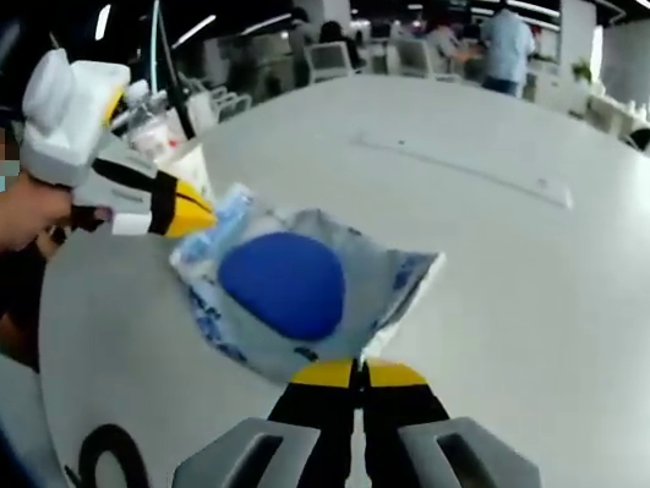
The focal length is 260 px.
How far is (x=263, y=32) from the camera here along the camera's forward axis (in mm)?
3103

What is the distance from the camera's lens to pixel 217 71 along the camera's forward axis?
3.380 metres

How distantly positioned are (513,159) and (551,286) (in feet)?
0.709

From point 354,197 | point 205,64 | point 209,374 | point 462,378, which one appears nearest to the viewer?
point 462,378

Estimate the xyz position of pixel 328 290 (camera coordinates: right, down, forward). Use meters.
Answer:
(0.002, 0.031, 0.169)

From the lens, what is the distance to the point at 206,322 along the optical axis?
0.172 meters

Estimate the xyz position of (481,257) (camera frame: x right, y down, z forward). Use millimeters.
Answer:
(120, 11, 174)

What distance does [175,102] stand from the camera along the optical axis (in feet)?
1.870

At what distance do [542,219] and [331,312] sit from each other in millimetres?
222

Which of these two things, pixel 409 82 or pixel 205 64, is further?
pixel 205 64

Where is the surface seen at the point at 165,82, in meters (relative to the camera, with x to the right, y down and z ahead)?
(-0.461, -0.443, 0.519)

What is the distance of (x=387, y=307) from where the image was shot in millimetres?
138

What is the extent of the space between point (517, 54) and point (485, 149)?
223.7 cm

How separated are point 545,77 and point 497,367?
2933 millimetres

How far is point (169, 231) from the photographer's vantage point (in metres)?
0.176

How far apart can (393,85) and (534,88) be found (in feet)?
7.645

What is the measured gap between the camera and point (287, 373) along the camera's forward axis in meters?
0.138

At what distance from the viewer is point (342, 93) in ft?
1.988

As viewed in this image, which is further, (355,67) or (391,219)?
(355,67)

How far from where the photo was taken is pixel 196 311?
18.4 cm

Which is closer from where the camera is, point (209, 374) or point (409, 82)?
point (209, 374)

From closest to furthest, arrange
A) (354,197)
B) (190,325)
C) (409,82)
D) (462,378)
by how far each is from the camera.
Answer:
(462,378), (190,325), (354,197), (409,82)

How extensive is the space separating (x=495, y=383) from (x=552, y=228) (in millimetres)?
169
